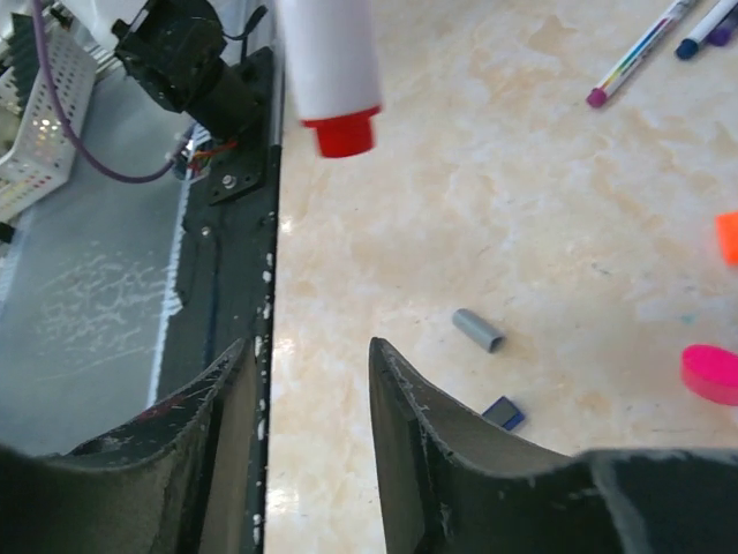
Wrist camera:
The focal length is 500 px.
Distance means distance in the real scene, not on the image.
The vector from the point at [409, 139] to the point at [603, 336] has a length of 21 centimetres.
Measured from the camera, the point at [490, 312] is 31 centimetres away.
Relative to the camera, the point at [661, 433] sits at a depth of 24 centimetres.
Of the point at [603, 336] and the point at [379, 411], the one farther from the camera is the point at [603, 336].
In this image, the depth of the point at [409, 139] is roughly 40 centimetres.
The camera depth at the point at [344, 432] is 32 centimetres.
